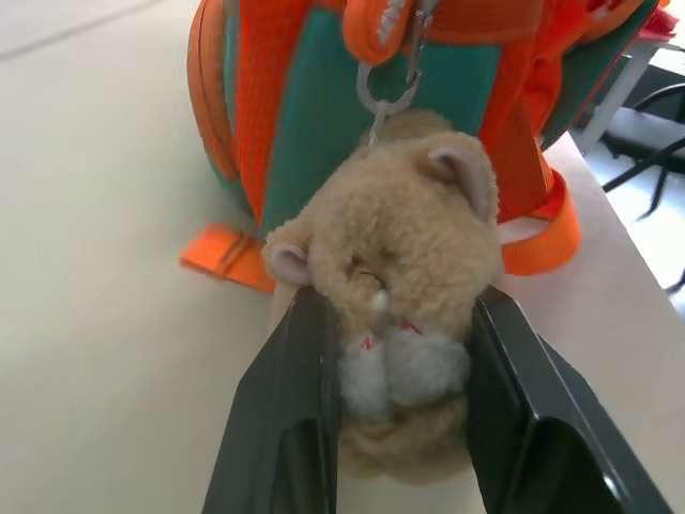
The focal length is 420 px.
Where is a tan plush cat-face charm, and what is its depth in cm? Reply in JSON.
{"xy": [391, 269], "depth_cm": 7.6}
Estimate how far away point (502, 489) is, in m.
0.065
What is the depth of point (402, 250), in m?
0.075
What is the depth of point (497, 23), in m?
0.092
